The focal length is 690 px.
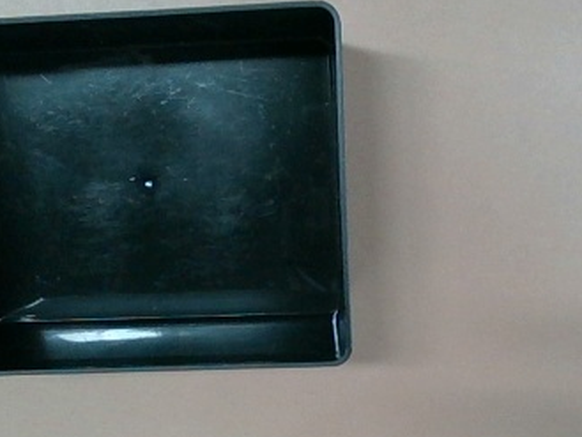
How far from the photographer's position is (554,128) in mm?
531

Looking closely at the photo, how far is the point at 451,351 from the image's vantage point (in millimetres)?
560

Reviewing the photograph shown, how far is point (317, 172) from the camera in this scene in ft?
1.803

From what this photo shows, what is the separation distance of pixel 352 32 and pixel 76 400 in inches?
15.19

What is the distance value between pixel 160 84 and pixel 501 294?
1.054 feet

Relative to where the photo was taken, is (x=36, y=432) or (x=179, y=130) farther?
(x=36, y=432)

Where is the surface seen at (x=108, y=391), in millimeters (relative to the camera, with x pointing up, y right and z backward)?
(-150, -157, -592)

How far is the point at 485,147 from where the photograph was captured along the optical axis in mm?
538

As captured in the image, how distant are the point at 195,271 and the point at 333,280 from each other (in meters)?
0.114

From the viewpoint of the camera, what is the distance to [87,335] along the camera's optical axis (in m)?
0.554

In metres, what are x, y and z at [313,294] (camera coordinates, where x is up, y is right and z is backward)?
(-0.063, 0.019, -0.562)

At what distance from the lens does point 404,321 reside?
56.1 cm

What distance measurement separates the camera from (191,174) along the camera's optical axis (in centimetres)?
56.0

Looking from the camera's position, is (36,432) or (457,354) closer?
(457,354)

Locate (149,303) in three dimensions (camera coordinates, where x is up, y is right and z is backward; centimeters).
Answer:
(-7.2, -11.8, -57.7)

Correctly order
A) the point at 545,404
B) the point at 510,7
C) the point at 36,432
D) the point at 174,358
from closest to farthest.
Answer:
1. the point at 174,358
2. the point at 510,7
3. the point at 545,404
4. the point at 36,432

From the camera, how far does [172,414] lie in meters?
0.589

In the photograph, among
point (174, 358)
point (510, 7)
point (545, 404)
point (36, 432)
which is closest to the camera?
point (174, 358)

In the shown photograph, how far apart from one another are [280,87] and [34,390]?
334 mm

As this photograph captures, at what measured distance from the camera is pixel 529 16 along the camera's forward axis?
523mm

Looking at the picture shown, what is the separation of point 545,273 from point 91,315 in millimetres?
379

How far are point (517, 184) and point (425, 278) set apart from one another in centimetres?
10.5

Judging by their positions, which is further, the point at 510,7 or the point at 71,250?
the point at 71,250
